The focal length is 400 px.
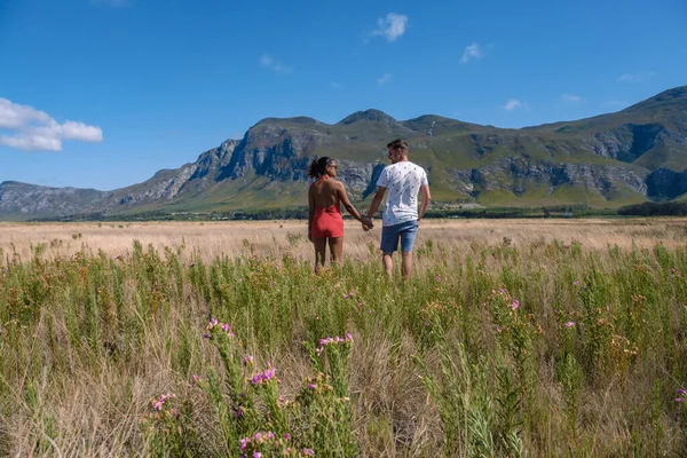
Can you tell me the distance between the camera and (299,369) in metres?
2.36

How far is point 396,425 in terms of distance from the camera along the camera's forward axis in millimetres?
2072

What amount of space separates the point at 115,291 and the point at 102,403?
1946 millimetres

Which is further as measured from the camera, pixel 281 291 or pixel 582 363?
pixel 281 291

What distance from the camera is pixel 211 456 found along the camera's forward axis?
5.35 ft

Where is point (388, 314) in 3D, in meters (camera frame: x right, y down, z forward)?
(0.37, 0.70, 3.30)

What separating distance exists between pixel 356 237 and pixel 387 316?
16.3 meters

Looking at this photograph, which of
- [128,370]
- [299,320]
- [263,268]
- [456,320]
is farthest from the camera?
[263,268]

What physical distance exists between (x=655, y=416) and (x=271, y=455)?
1.63m

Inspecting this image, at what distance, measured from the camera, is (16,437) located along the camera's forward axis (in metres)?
1.72

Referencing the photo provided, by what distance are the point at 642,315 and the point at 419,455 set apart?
2750mm

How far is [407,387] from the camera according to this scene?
7.77 ft

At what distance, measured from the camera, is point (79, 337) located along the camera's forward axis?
2908mm

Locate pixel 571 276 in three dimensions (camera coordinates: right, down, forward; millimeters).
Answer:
(2772, 577, 4867)

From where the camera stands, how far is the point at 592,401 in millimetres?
2160

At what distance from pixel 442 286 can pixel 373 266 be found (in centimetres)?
157

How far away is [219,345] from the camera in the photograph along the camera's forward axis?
146cm

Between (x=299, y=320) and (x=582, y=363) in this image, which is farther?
(x=299, y=320)

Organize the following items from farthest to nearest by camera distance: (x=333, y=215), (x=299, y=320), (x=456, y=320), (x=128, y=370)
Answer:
(x=333, y=215) > (x=299, y=320) > (x=456, y=320) > (x=128, y=370)

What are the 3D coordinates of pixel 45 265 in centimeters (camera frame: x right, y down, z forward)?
(-432, 52, 581)

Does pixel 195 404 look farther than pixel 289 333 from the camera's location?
No

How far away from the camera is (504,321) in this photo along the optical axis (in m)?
2.34

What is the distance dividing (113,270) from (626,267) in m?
6.47
